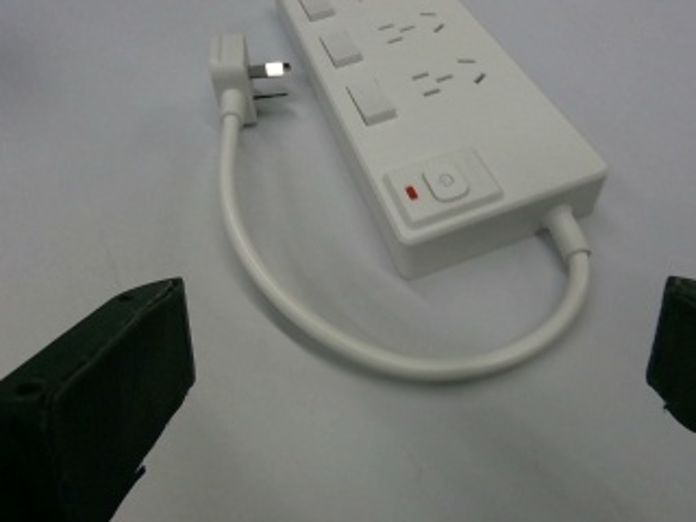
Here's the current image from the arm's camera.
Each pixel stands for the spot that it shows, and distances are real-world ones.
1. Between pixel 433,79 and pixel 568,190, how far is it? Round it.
My estimate is 0.08 metres.
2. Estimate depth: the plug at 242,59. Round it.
The depth is 0.22 metres.
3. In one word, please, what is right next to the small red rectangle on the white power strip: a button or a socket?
Button
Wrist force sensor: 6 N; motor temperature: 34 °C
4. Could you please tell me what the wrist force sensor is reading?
The wrist force sensor is reading 6 N.
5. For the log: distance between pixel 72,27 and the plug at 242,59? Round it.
Around 0.18 metres.
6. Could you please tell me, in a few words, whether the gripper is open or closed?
It is open.
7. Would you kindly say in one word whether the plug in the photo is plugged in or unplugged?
Unplugged
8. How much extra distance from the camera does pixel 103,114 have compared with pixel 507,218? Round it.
About 0.10 metres further away.
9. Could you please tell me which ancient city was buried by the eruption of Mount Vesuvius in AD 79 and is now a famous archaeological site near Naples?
The city was Pompeii.
